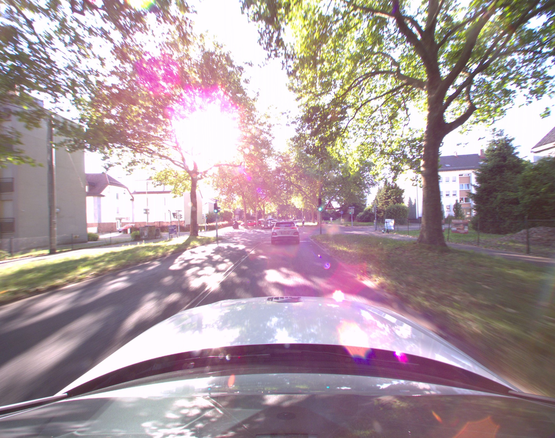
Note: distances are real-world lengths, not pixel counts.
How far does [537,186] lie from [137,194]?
51483 millimetres

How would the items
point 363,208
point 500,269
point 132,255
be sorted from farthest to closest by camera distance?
point 363,208
point 132,255
point 500,269

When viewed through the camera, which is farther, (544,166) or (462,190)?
(462,190)

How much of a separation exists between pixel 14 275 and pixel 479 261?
1303 cm

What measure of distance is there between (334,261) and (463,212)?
45.8 meters

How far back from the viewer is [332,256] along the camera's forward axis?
28.1 ft

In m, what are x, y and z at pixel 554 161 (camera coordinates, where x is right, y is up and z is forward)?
(17.88, 3.64, 13.62)

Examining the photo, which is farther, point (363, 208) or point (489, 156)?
point (363, 208)

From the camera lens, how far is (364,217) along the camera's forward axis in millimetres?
58446

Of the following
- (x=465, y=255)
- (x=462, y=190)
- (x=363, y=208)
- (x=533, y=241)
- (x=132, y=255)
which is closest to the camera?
(x=465, y=255)

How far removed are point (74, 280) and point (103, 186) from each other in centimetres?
4778

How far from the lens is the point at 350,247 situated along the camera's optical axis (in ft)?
31.6

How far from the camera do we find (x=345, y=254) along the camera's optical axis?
305 inches

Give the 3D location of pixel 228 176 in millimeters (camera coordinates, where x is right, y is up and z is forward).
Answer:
(-6745, 5244, 26420)

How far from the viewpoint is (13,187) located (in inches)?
556

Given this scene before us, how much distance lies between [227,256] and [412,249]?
731cm

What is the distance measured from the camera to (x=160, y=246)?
11.9m

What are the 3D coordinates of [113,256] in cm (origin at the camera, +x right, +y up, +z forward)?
(-730, -167, 902)

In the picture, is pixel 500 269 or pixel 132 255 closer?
pixel 500 269

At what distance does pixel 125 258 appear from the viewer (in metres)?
8.23

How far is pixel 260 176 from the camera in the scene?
3902cm

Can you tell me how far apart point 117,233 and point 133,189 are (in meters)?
8.64

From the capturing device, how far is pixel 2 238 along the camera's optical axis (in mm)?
14197
